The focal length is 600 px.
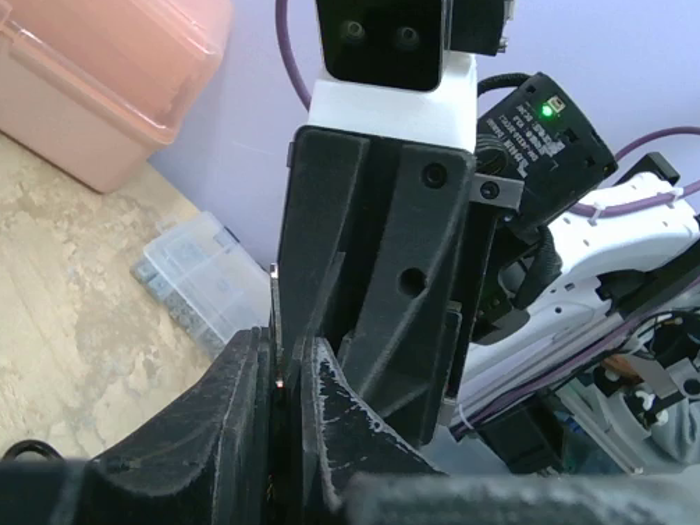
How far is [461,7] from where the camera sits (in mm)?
188

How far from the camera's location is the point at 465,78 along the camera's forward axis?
20.3 cm

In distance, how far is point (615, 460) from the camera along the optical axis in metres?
1.438

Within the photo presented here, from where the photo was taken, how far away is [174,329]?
0.601 meters

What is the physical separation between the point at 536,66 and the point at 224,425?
2.288 feet

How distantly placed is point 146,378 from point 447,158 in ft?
1.424

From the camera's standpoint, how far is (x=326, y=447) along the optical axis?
79mm

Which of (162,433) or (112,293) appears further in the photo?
(112,293)

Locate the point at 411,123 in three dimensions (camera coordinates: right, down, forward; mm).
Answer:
(20, -45, 196)

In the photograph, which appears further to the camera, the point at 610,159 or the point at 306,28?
the point at 306,28

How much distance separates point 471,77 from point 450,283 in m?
0.072

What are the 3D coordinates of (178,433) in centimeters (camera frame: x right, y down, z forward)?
(-2.4, 2.4, 8.2)

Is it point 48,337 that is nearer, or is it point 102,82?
point 48,337

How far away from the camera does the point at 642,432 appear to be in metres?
1.436

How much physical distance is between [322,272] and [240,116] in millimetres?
631

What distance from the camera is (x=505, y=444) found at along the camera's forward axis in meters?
0.936

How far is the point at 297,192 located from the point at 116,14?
0.425 m

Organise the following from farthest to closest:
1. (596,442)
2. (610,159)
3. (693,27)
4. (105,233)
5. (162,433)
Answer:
1. (596,442)
2. (693,27)
3. (105,233)
4. (610,159)
5. (162,433)

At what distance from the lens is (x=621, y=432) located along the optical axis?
1434mm

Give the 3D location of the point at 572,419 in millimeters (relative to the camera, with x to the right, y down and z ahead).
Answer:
(504, 357, 1403)

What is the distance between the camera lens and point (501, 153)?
0.872 ft

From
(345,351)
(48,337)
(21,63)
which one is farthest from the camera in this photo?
(21,63)

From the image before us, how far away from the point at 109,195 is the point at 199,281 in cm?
15.1
